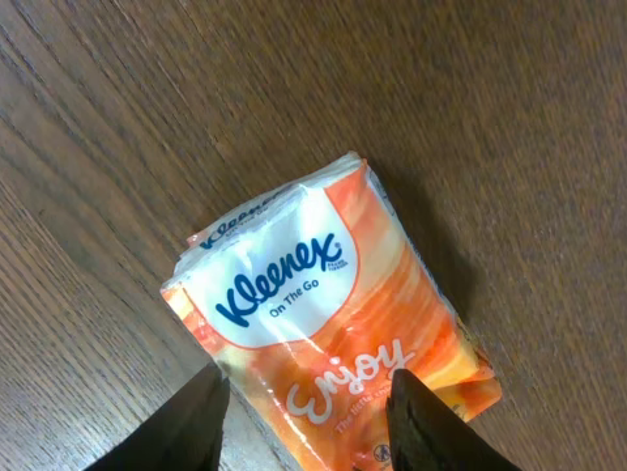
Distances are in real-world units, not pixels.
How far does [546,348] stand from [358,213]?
0.094 meters

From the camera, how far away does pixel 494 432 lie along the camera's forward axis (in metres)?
0.145

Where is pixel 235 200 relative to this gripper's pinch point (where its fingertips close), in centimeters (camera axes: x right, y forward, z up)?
(-1.9, 1.8, 4.4)

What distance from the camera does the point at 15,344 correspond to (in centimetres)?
11.4

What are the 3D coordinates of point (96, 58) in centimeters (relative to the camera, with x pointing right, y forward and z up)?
(-5.3, 10.0, 4.3)

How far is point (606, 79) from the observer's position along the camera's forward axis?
12.2 cm

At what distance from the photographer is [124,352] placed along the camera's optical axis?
0.119m

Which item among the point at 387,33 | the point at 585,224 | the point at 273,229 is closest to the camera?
the point at 273,229

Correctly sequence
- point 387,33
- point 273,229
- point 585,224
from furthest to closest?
1. point 585,224
2. point 387,33
3. point 273,229

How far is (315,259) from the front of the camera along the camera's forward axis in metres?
0.090

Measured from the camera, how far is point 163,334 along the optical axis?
0.119 meters

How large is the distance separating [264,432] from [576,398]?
0.352 feet

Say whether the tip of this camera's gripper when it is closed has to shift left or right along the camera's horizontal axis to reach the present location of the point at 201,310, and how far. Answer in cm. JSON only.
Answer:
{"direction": "left", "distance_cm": 2.1}

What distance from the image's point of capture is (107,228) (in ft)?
0.361

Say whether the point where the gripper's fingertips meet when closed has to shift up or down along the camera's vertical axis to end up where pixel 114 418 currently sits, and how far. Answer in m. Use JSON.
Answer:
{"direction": "down", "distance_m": 0.019}

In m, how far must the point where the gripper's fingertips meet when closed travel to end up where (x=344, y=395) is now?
0.010

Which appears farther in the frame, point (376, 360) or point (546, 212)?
point (546, 212)

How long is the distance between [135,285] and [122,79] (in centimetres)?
5.4

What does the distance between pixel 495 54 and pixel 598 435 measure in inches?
5.37

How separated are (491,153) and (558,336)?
66mm

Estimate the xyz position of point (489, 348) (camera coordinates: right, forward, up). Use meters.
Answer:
(0.056, 0.137, -0.036)

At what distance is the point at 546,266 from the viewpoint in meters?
0.133

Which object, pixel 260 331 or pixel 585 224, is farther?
pixel 585 224

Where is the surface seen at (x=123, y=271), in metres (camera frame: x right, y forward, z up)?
(-0.051, 0.113, -0.010)

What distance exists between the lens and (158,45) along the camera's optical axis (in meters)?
0.102

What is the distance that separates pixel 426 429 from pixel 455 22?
0.099 metres
